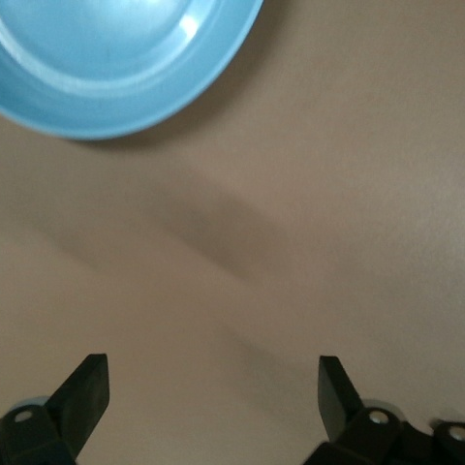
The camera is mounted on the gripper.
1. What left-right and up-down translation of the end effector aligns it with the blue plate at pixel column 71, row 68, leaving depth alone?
Move 8.2 cm left and 15.2 cm up to align with the blue plate.
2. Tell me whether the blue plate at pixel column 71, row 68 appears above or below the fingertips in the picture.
In the picture, the blue plate at pixel column 71, row 68 is above the fingertips.
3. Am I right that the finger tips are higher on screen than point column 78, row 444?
Yes.
